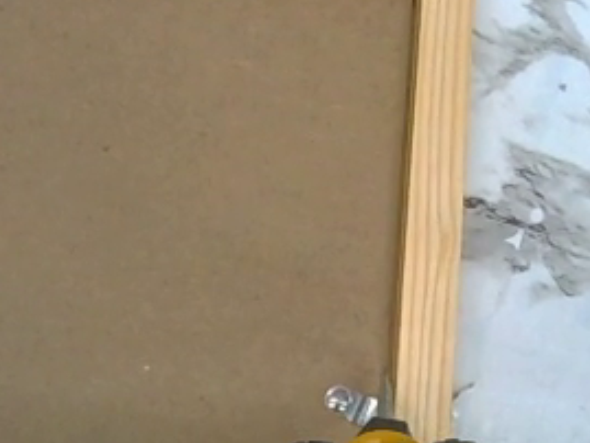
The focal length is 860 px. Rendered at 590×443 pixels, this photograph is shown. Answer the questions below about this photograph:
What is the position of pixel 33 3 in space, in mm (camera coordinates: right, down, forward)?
(-66, -55, 243)

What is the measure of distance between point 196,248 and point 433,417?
0.075m

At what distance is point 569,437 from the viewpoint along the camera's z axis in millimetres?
228

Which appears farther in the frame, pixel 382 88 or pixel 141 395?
pixel 382 88

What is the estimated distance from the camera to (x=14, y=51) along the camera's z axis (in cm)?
24.0

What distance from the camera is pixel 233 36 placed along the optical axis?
0.243 m

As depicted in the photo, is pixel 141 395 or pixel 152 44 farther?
pixel 152 44

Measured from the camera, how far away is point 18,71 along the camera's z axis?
238mm

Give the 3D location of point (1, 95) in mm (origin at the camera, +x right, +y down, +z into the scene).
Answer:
(-73, -31, 237)

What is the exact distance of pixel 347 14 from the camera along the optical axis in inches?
9.73

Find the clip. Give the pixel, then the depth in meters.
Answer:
(354,404), 0.220 meters

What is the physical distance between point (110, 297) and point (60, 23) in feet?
0.240

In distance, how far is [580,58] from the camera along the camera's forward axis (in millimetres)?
255

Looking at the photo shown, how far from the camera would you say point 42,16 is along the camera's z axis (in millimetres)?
243

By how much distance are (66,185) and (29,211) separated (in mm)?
11

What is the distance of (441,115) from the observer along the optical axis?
0.777ft

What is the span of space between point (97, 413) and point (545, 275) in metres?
0.126
